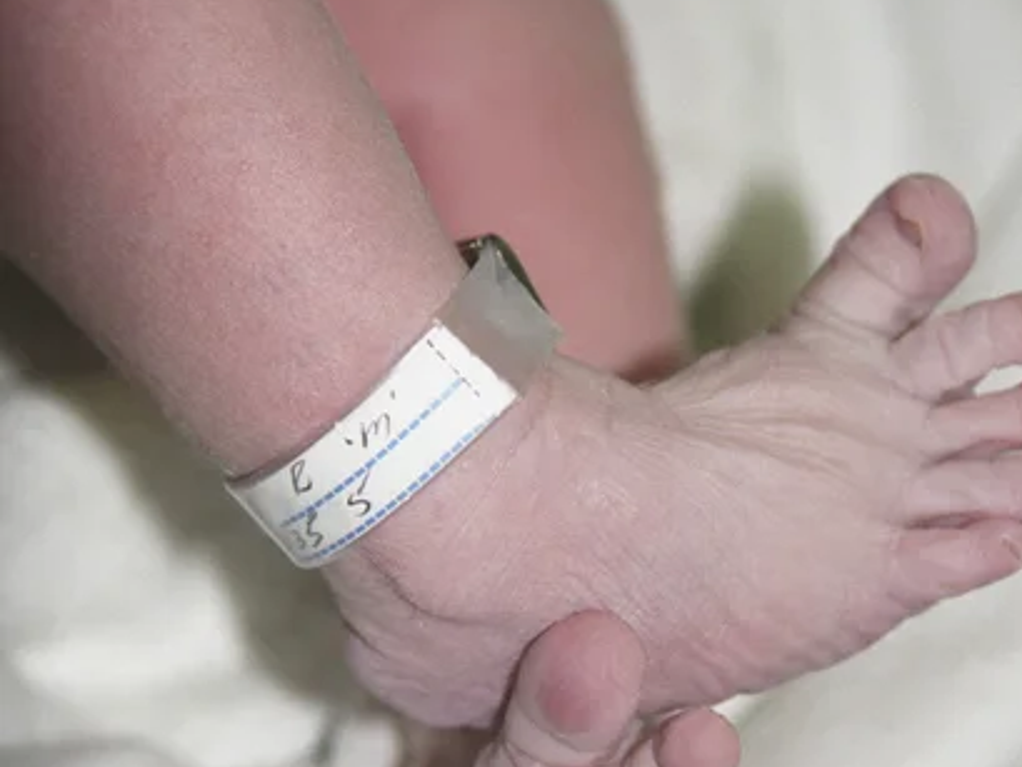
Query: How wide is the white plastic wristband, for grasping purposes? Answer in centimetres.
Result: 1.0 cm.
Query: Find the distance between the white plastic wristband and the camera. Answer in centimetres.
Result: 24.9 cm.
